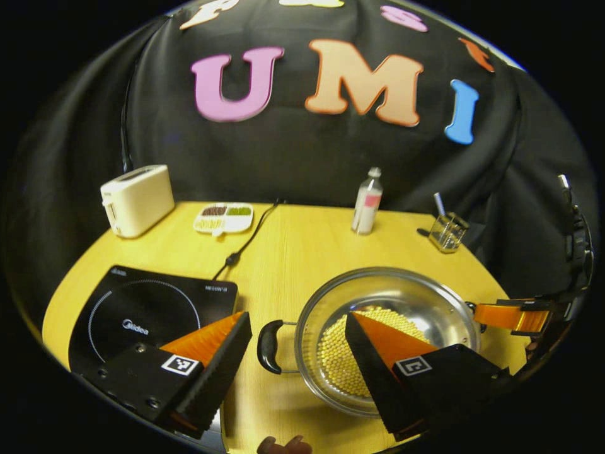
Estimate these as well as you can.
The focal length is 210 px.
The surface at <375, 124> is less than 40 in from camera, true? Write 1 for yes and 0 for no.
1
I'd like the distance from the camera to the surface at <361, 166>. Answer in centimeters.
Approx. 57 cm
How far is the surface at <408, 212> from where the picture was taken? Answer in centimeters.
Approx. 66 cm
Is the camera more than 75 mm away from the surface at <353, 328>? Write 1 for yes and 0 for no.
1
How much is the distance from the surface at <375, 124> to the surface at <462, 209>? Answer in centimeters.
Approx. 53 cm
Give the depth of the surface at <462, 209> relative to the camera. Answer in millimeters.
Approx. 629 mm
